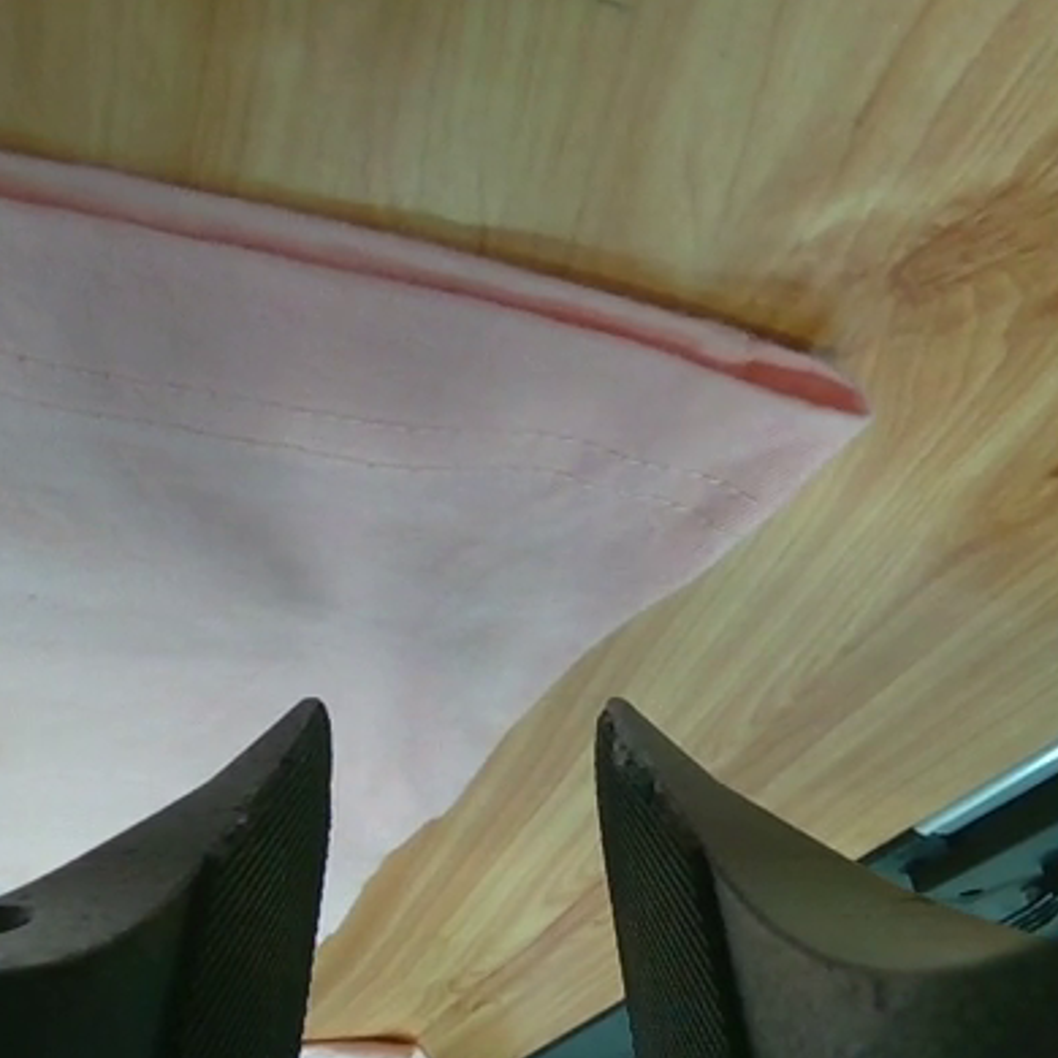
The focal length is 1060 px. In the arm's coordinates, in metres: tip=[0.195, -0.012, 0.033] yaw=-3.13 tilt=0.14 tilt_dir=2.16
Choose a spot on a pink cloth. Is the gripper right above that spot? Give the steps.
Pink cloth: pixel (31, 473)
Where the gripper would land: (457, 619)
Offset right in the image ≈ -0.050 m
Offset up in the image ≈ 0.040 m
Image right, in the arm's axes = (cos(yaw), sin(yaw)) = (cos(-3.13), sin(-3.13)) = (-1.000, -0.012)
Image up, in the arm's axes = (-sin(yaw), cos(yaw)) = (0.012, -1.000)
Move = offset right × image right + offset up × image up = -0.050 × (-1.000, -0.012) + 0.040 × (0.012, -1.000) = (0.050, -0.039) m
Target = tip + move = (0.195, -0.012) + (0.050, -0.039) = (0.245, -0.051) m
Length of the move = √(0.050² + (-0.039)²) = 0.063 m
Lined up (within 0.02 m)? 0.063 ≥ 0.02, so no
